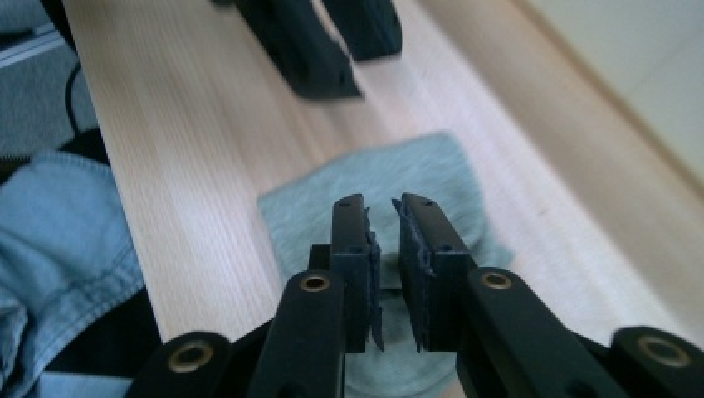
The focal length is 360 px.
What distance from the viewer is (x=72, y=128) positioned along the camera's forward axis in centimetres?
92.5

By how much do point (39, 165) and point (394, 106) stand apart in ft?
0.875

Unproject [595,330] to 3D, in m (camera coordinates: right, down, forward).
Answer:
(0.091, 0.049, 0.133)

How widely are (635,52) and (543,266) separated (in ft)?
0.303

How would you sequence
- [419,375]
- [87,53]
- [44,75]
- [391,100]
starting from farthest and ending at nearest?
[44,75] → [87,53] → [391,100] → [419,375]

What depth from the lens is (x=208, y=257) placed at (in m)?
0.153

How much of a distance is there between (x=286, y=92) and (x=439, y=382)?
14.2cm

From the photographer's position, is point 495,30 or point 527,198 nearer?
point 527,198

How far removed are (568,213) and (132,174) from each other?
0.195 m

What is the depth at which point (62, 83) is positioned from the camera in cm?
97.4

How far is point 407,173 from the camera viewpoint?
14.6cm

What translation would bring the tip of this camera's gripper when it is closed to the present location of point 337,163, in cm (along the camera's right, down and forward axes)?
(-1.5, -2.2, 4.9)

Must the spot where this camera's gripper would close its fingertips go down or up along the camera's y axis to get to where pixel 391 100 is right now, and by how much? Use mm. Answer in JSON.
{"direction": "up", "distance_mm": 54}

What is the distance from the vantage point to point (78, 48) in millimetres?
198

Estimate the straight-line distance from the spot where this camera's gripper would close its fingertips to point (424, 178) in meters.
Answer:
0.042

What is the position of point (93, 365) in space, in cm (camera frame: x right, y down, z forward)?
(-14.1, 9.1, 19.5)

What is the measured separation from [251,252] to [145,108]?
0.097 meters

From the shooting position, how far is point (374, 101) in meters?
0.173

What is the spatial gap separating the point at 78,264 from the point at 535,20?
0.308 m

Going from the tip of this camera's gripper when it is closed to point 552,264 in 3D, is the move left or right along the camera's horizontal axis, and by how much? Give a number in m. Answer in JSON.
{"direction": "right", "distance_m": 0.071}

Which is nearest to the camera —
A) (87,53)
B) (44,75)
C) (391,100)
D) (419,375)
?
(419,375)

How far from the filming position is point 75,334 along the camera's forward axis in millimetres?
199

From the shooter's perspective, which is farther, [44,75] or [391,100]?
[44,75]

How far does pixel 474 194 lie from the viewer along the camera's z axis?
0.151 m

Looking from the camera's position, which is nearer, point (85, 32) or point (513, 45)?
point (513, 45)

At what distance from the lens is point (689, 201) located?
0.147 meters

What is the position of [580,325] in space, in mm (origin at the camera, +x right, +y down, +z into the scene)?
(86, 48, 134)
